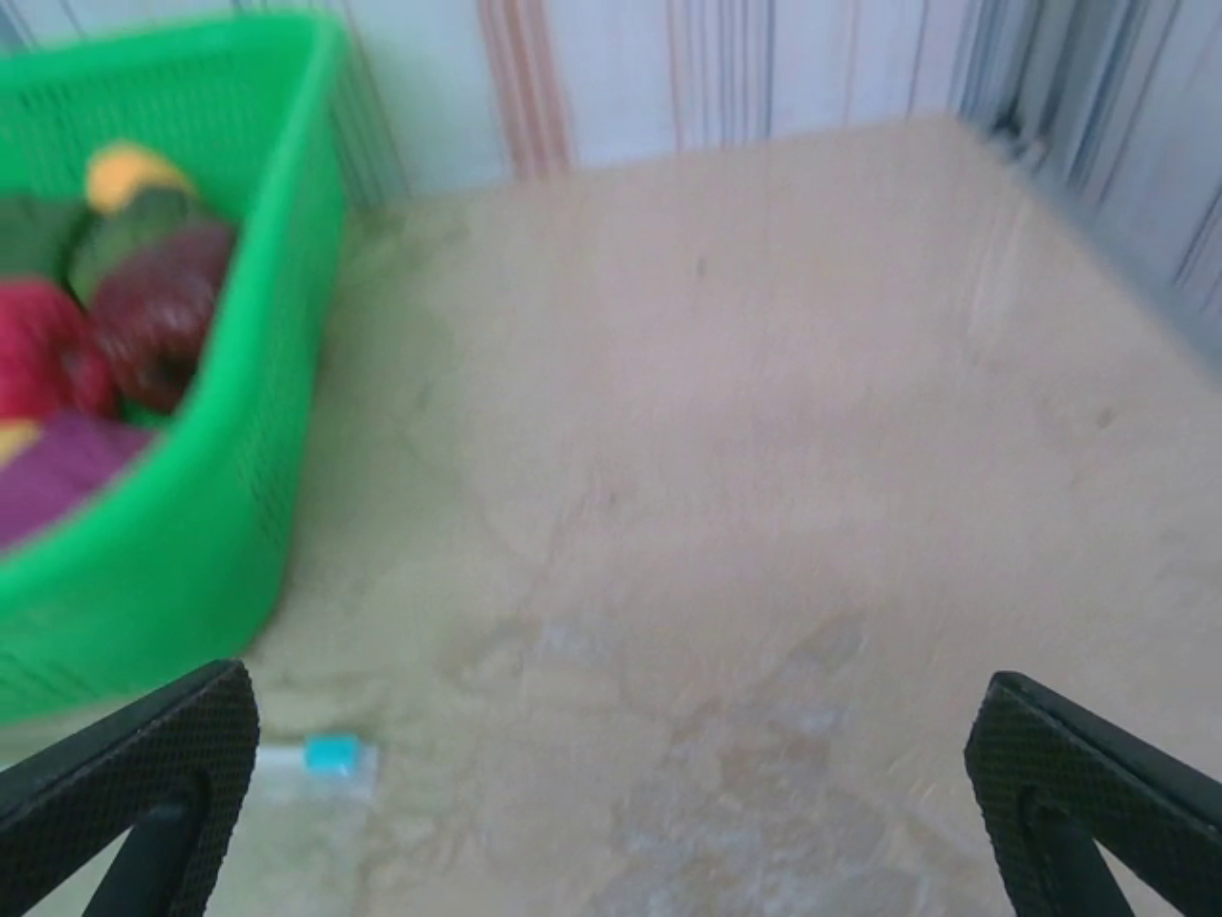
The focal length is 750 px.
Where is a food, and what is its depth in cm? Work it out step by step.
Position in the image: (155, 304)
Edge pixels: (124, 395), (177, 229)
Size in pixels = sqrt((177 - 124)^2 + (395 - 229)^2) = 174 px
True size: about 6.5 cm
Distance from the camera = focal length * true size / size in pixels = 750 * 6.5 / 174 = 28.0 cm
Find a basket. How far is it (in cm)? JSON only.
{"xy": [159, 577], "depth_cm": 18.8}
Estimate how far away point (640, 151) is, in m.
0.46
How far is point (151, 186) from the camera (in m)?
0.35
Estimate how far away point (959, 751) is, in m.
0.19
